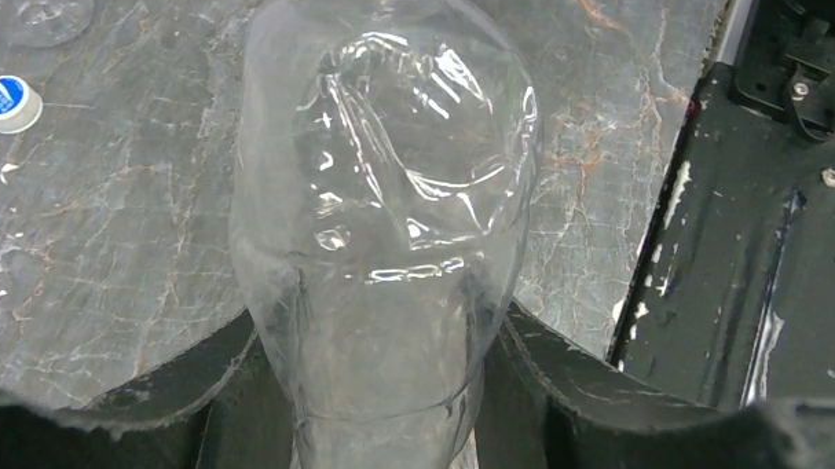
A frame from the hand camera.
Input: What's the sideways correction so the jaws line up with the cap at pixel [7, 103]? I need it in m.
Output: Roughly 0.210 m to the left.
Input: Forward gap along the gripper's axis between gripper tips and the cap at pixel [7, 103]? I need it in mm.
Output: Roughly 171 mm.
